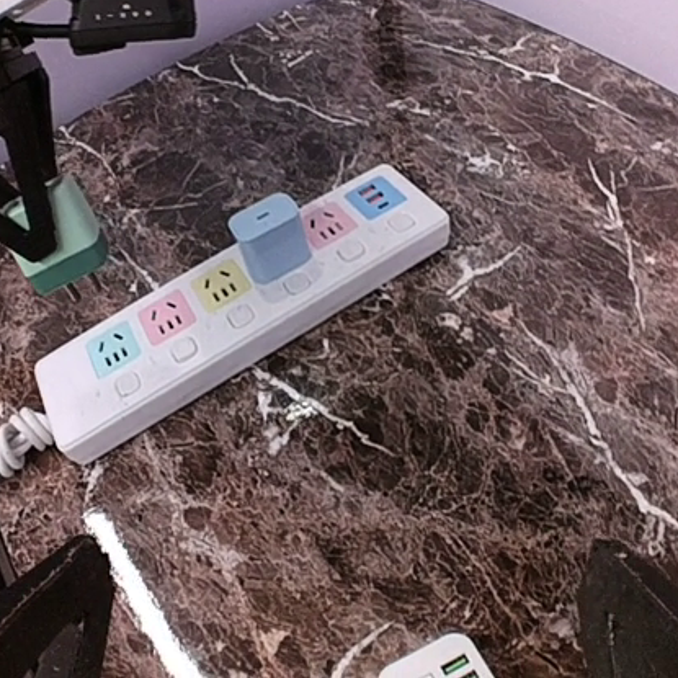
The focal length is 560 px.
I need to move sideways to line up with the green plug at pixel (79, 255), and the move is 12 cm left.
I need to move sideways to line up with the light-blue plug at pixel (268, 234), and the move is 5 cm left.
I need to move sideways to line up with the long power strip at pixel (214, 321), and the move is 8 cm left.
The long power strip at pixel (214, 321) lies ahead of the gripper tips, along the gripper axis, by 25 cm.
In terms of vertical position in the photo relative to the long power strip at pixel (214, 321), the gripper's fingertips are further down.
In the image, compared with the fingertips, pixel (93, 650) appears lower.
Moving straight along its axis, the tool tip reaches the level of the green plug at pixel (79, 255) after 16 cm.
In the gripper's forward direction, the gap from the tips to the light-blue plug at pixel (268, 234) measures 25 cm.
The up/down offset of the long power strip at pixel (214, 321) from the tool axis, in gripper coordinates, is 8 cm down.
